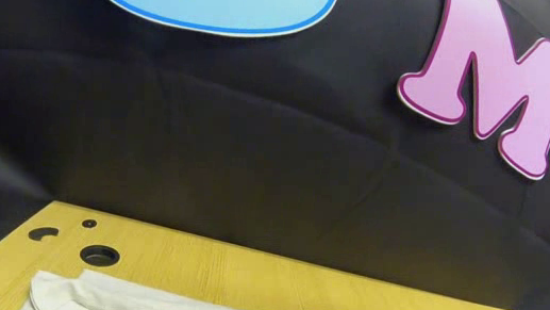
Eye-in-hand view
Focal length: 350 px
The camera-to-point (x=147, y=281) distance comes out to 14.5 in.
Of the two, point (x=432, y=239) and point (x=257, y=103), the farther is point (x=432, y=239).
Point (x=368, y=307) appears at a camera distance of 18.6 in.
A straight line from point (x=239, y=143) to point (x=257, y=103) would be 2.6 in long.
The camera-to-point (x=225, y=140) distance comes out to 17.7 in.
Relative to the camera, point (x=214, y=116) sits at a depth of 17.1 in.
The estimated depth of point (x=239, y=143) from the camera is 17.9 in.
